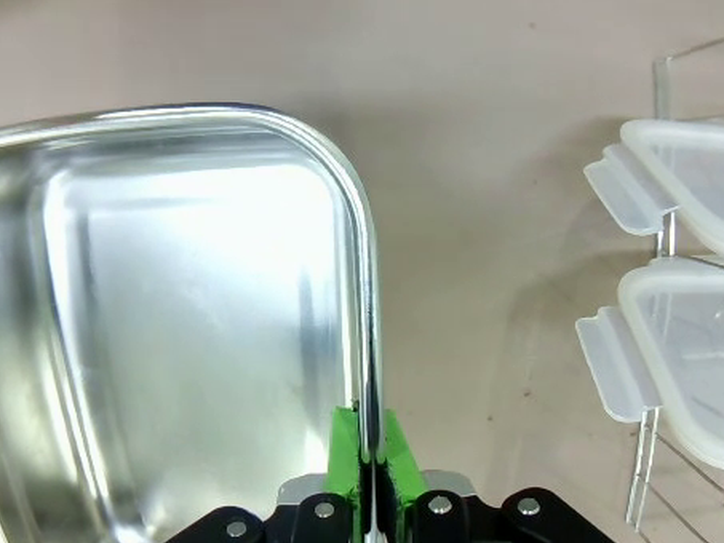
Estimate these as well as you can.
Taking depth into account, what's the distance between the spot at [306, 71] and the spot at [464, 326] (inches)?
6.5 inches or so.
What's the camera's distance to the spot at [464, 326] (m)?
Estimated at 0.323 metres.
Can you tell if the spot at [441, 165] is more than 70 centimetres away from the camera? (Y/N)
N
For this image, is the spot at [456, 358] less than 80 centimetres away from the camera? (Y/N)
Y
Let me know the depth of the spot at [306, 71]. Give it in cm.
Maybe 30.1 centimetres.
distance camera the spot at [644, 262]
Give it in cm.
About 31.2 centimetres.
